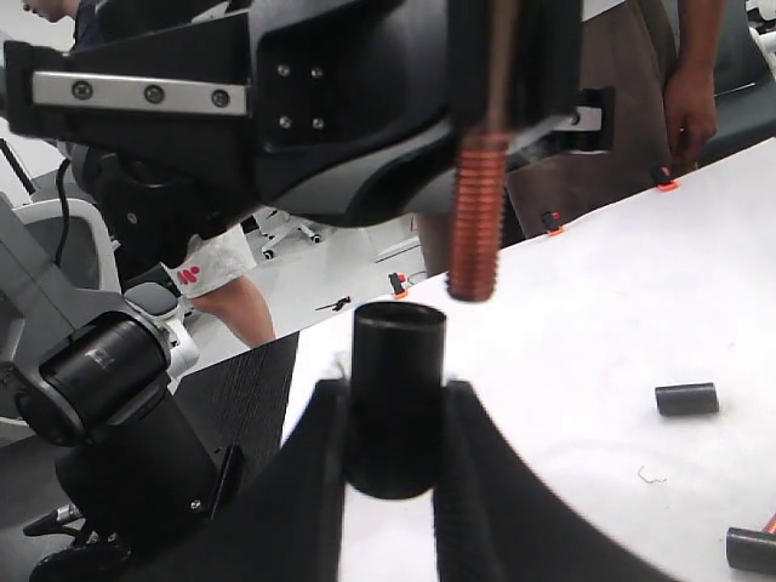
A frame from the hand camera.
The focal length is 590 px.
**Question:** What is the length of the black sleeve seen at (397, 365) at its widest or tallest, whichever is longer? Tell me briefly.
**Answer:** Best guess, 3.5 cm.

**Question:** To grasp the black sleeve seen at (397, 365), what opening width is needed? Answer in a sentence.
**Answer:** That'd be about 1.7 cm.

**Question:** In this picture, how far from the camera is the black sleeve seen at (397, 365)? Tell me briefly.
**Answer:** Looks like 10.1 cm.

